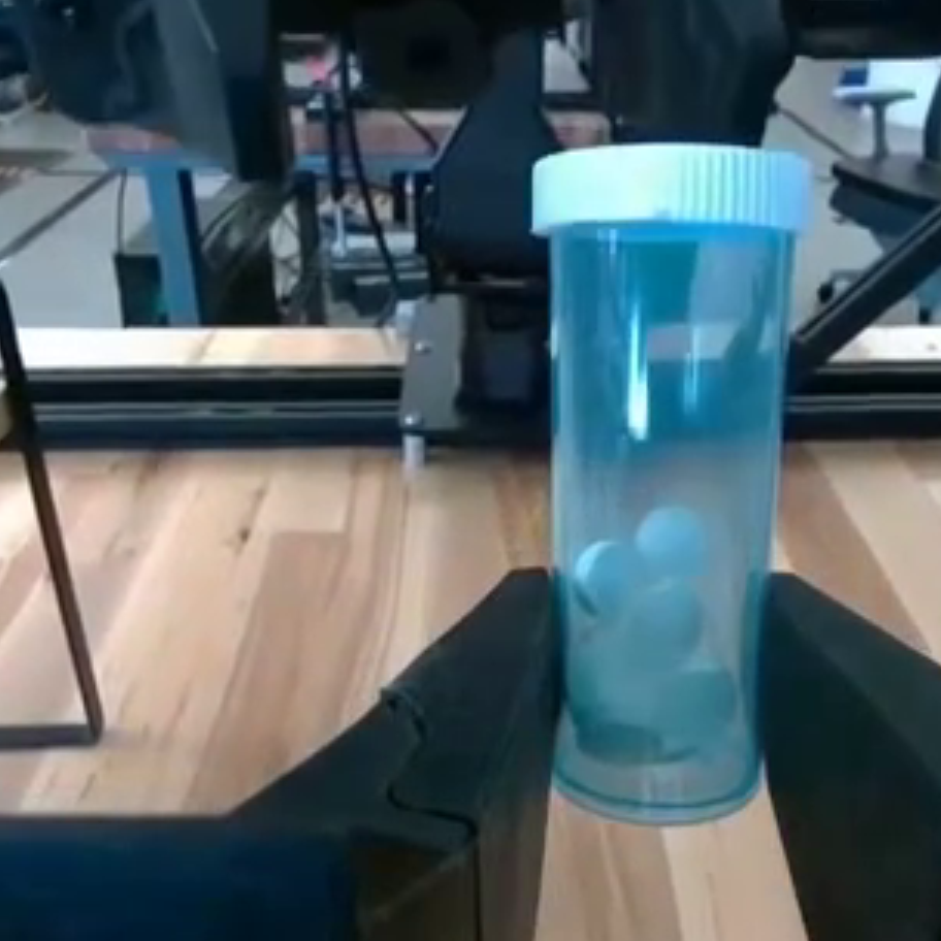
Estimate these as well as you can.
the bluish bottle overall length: 6.3 cm.
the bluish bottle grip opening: 2.2 cm.
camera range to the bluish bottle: 9.5 cm.
